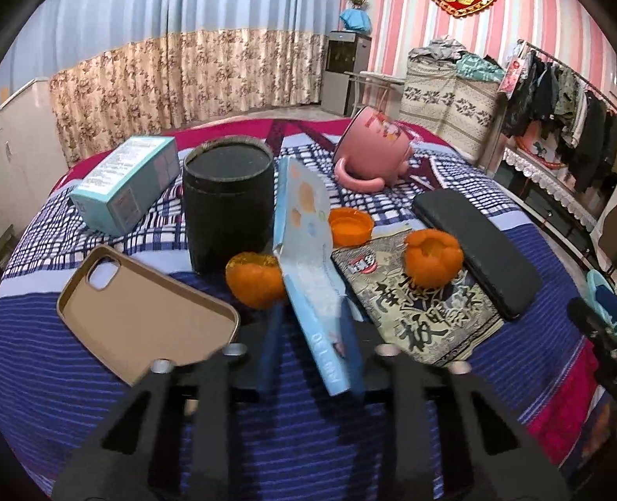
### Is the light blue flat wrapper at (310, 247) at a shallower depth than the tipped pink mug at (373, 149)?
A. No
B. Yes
B

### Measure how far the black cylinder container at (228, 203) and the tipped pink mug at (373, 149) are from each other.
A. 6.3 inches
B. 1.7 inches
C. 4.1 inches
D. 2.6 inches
A

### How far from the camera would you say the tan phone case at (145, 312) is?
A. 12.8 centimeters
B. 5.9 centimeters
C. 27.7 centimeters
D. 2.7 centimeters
A

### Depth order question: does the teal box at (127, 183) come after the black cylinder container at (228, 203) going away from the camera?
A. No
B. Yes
B

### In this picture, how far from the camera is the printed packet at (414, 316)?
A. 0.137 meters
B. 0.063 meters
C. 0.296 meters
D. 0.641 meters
A

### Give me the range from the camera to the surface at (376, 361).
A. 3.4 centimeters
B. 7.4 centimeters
B

